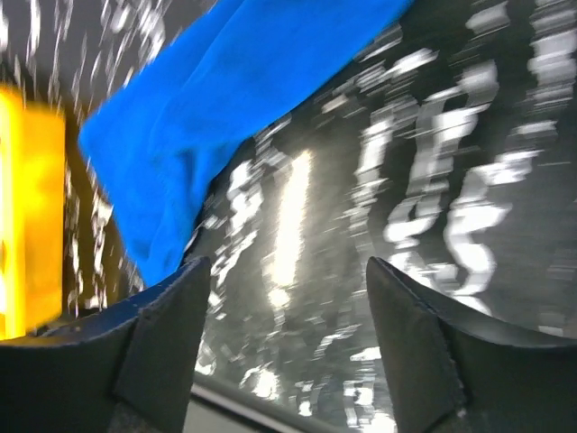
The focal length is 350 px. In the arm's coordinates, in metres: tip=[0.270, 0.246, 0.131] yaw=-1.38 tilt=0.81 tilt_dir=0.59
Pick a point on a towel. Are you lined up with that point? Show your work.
Towel: pixel (253, 58)
Spot straight below the gripper: (352, 224)
Error right in the picture ≈ -0.063 m
Error up in the picture ≈ 0.117 m
Picture right, in the arm's axes = (cos(yaw), sin(yaw)) = (cos(-1.38), sin(-1.38)) = (0.190, -0.982)
Picture up, in the arm's axes = (-sin(yaw), cos(yaw)) = (0.982, 0.190)
Move = error right · picture right + error up · picture up = -0.063 · (0.190, -0.982) + 0.117 · (0.982, 0.190) = (0.103, 0.084) m
New position = tip + move = (0.270, 0.246) + (0.103, 0.084) = (0.373, 0.330) m
Length of the move = √(0.103² + 0.084²) = 0.133 m
Lined up (within 0.02 m)? 0.133 ≥ 0.02, so no
